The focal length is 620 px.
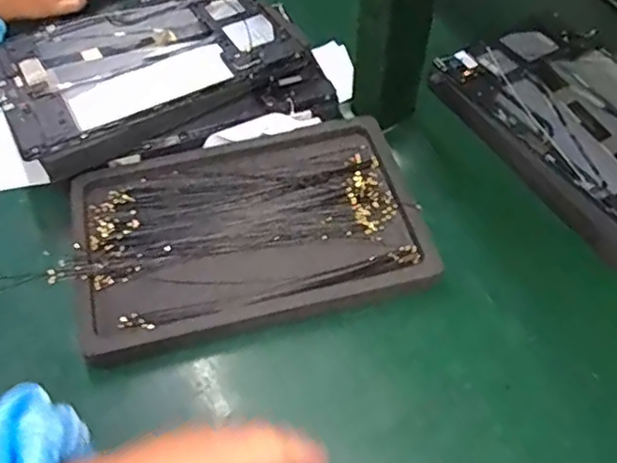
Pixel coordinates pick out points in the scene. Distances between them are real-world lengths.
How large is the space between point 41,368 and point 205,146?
206 millimetres

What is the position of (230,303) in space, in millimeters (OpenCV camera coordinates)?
(-54, 48, 419)

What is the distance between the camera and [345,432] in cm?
38.4

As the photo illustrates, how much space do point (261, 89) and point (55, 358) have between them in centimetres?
27.0

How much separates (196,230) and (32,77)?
19.4cm

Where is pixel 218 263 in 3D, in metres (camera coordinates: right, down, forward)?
(-0.065, 0.022, 0.440)

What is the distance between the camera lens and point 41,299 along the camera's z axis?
1.345 ft

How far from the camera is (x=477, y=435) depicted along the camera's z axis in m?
0.387

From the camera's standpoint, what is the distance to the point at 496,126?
1.700 ft

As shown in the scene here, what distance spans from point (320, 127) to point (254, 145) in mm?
57

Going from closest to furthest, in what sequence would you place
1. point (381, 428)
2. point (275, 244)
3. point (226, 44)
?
point (381, 428)
point (275, 244)
point (226, 44)

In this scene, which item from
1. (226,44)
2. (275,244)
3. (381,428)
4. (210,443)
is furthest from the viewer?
(226,44)

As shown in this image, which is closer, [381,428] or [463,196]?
[381,428]

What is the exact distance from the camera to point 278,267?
43.9 cm

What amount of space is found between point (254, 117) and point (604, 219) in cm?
28.1

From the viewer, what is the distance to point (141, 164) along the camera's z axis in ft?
1.597

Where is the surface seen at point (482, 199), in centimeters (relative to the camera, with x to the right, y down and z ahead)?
(13.4, -2.6, 48.0)

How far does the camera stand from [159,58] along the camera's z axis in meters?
0.516

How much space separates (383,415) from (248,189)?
0.195 metres

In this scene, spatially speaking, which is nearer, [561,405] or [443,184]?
[561,405]

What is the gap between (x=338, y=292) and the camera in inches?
16.64

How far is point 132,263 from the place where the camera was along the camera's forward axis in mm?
435

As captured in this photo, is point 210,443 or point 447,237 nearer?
point 210,443
